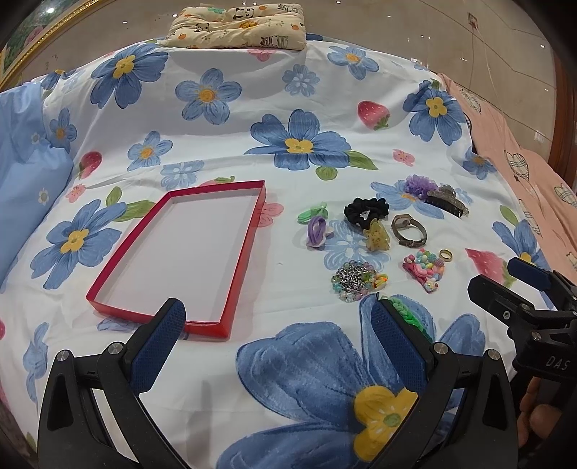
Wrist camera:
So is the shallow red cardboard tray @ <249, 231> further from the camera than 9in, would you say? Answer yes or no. yes
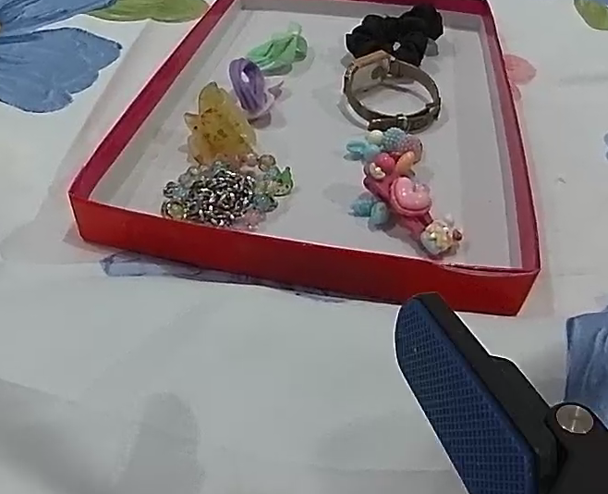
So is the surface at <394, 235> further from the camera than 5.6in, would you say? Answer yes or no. yes
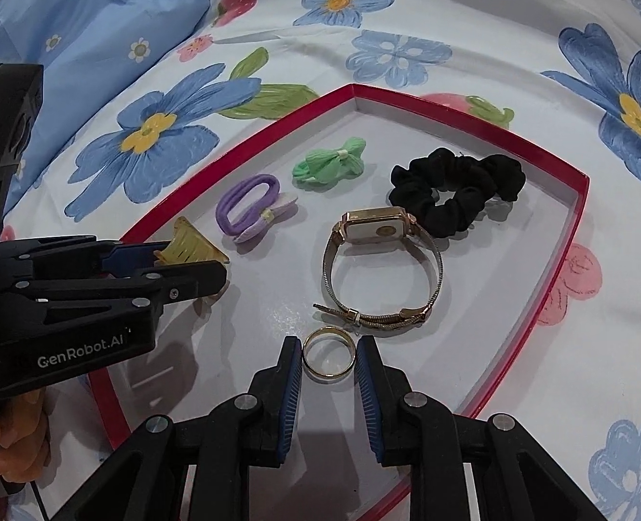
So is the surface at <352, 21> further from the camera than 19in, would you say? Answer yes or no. no
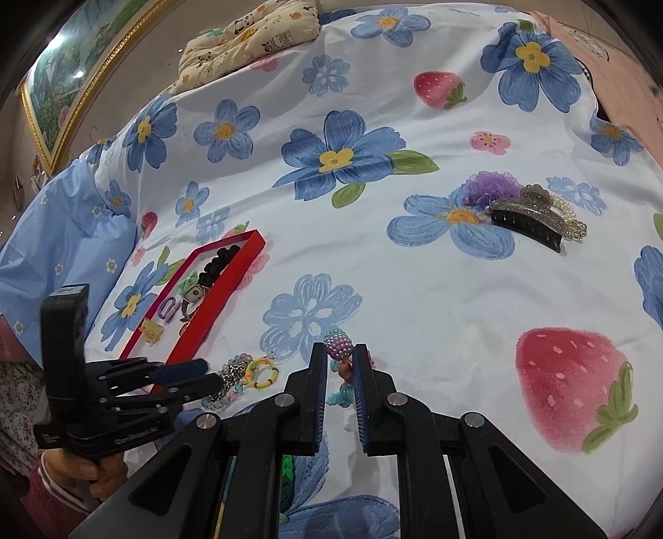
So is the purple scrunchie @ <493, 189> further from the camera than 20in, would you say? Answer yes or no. no
